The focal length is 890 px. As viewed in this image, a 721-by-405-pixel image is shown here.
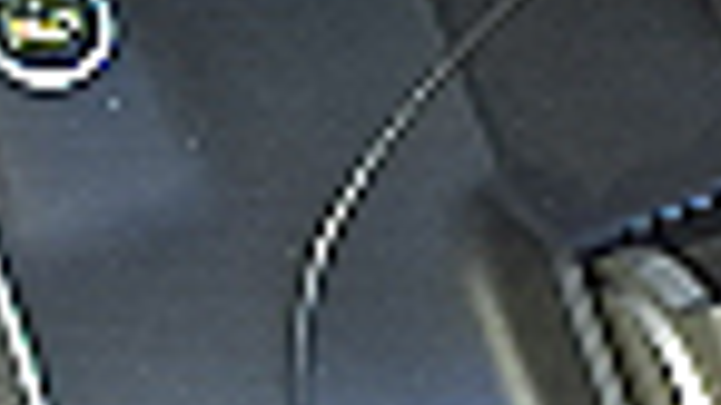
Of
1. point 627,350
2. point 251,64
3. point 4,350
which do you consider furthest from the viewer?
point 4,350

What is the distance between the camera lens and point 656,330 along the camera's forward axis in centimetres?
34.0

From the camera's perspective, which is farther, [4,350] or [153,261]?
[4,350]

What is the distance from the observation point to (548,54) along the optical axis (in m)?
0.49

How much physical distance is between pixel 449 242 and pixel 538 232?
0.05m

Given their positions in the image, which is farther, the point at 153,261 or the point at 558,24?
the point at 558,24

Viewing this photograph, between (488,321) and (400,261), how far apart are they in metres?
0.05

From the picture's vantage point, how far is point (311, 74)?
444 mm

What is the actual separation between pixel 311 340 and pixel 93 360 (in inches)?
3.56

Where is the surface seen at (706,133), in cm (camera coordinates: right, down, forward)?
(19.6, -4.0, 48.2)

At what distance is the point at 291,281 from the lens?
1.358 ft

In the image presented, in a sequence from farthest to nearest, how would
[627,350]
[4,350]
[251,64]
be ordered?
[4,350]
[251,64]
[627,350]

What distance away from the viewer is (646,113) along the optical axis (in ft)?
1.59

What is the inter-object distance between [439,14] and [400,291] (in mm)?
170

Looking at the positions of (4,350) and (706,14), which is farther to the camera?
(4,350)

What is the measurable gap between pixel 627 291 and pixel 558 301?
0.03 metres

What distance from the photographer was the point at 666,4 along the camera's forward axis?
51.2 centimetres

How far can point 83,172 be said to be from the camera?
0.42 meters

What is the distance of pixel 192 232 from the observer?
0.42 meters

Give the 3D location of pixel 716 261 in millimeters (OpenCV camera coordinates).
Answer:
(147, 24, 348)

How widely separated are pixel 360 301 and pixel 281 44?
0.428 feet

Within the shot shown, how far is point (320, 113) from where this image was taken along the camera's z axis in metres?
0.44

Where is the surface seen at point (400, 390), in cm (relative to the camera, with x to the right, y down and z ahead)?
(1.8, 8.6, 40.2)
